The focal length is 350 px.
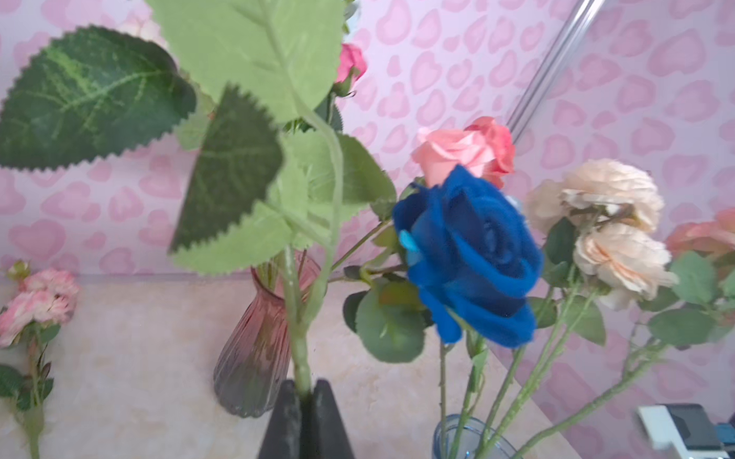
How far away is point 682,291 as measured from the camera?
354 millimetres

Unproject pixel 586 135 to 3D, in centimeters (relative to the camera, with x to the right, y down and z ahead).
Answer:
(43.4, -18.3, 79.9)

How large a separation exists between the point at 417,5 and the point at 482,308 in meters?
0.599

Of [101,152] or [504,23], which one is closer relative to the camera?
[101,152]

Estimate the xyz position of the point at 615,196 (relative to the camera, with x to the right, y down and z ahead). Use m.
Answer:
(0.207, -0.029, 0.344)

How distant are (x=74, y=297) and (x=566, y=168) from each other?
952 mm

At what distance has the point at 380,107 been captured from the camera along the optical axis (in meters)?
0.681

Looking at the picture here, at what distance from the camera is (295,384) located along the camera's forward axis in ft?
0.296

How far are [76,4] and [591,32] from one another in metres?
0.922

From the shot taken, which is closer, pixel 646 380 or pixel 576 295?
pixel 576 295

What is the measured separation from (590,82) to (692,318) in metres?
0.600

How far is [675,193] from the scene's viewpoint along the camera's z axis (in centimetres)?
70.8

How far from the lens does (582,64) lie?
801 mm

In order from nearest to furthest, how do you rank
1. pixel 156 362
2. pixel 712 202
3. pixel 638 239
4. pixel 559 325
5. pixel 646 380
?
pixel 638 239 → pixel 559 325 → pixel 156 362 → pixel 712 202 → pixel 646 380

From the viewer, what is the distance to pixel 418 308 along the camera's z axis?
18.9 centimetres

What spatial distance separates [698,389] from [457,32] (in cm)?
67.9

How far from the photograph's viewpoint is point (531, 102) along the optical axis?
85.1 centimetres

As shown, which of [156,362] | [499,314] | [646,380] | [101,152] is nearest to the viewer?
[101,152]

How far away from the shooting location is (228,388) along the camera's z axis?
1.553 ft

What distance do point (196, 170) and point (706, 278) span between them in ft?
1.378

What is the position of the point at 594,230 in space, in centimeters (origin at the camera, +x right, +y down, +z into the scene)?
(20.0, -0.2, 36.4)

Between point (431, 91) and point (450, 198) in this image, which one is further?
point (431, 91)

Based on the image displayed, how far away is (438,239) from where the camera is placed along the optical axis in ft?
0.494
